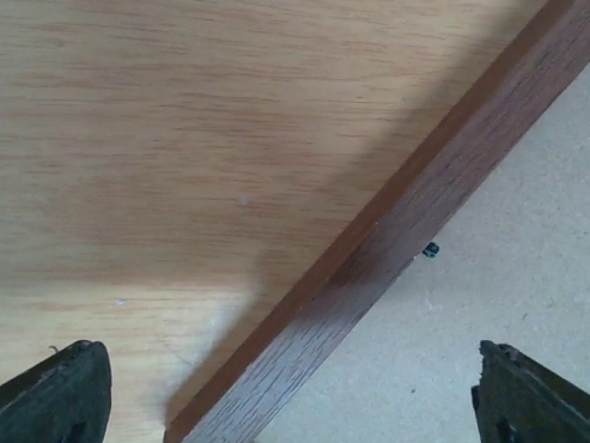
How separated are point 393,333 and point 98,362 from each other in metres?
0.085

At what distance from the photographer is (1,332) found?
0.407ft

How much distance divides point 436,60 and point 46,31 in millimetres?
103

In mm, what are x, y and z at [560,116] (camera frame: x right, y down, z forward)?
(79, -31, 137)

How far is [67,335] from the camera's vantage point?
127 millimetres

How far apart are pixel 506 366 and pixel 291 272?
0.066m

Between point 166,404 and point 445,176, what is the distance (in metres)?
0.101

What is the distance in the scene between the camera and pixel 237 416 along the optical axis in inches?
4.99

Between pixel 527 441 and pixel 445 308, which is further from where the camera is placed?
pixel 445 308

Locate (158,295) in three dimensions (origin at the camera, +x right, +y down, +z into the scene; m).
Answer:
(-0.038, 0.020, 0.130)

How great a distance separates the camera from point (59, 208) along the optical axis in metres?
0.121

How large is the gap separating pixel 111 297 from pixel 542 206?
0.128m

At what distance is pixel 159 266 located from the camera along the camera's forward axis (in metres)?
0.128

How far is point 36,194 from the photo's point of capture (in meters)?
0.119

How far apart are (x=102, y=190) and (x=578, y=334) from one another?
15.2 cm

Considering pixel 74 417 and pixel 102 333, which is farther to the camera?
pixel 102 333

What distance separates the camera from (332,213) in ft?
0.439

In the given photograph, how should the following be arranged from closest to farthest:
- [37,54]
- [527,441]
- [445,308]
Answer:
[527,441] < [37,54] < [445,308]

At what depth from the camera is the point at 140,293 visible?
0.129m

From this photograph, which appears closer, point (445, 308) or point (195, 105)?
point (195, 105)

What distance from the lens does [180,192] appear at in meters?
0.125

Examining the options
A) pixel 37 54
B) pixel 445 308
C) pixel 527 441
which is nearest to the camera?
pixel 527 441

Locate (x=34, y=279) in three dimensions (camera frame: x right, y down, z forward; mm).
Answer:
(-69, 15, 123)
